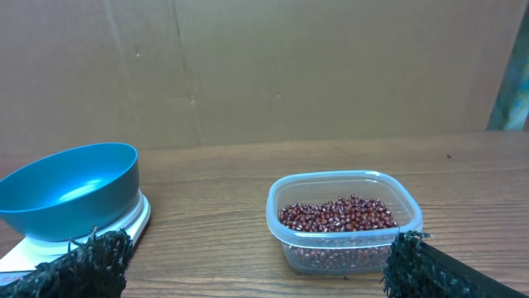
To line the tool tip up with the white scale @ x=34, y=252, do you move up or down in the image?
Answer:
down
Tell me whether the blue bowl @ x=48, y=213 is left or right of the end effector.
Answer:
left
Exercise: find the lateral displacement from the fingertips to the white scale. (Unit: centimeters)
Answer:
left by 28.1 centimeters
Report the depth value at the white scale. (Unit: centimeters)
Answer:
32.7 centimeters
How far does the hand need to go straight ahead to be even with the blue bowl, in centimeters?
Answer:
15.5 centimeters
